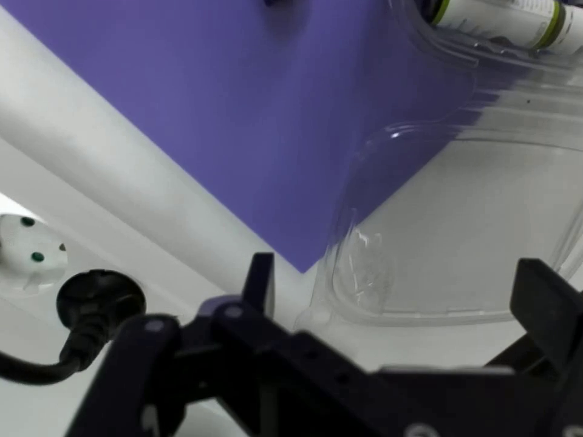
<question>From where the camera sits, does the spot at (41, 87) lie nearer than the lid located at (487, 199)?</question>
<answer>yes</answer>
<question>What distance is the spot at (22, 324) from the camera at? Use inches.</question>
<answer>I'd say 10.1 inches.</answer>
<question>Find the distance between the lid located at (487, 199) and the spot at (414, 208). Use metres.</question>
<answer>I'd say 0.049 metres.</answer>
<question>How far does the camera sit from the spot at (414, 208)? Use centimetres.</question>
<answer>I'd estimate 26.9 centimetres.</answer>
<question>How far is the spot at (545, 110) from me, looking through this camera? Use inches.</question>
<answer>I'd say 10.2 inches.</answer>
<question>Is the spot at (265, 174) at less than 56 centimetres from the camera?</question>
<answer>yes</answer>
